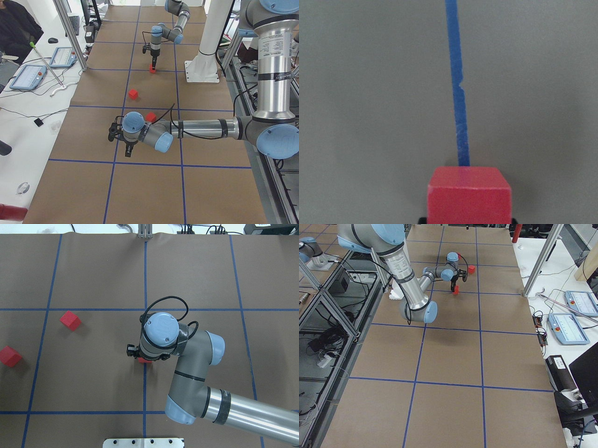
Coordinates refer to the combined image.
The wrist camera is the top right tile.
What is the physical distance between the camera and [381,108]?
0.642ft

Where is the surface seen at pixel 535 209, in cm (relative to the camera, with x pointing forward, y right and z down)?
(17.5, 7.1, 8.0)

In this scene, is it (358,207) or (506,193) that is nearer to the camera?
(506,193)

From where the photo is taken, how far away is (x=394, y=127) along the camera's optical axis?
0.19 metres

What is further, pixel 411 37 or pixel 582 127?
pixel 411 37

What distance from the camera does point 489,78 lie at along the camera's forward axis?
0.18 m

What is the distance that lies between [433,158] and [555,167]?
0.10 metres

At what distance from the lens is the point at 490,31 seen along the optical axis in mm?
181

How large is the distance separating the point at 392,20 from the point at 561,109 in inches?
6.45

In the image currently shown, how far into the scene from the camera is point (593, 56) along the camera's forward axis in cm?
16.9

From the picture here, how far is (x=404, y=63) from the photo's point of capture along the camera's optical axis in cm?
19.2

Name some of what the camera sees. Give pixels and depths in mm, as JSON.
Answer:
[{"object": "red block", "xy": [469, 195], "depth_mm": 123}]

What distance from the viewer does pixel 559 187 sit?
173 millimetres

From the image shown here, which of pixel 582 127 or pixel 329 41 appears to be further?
pixel 329 41

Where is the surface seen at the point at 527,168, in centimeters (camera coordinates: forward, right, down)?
(17.6, 6.5, 4.7)

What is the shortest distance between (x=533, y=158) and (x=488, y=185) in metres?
0.07

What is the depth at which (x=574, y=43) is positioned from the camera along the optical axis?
171 mm

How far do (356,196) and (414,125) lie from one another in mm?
87
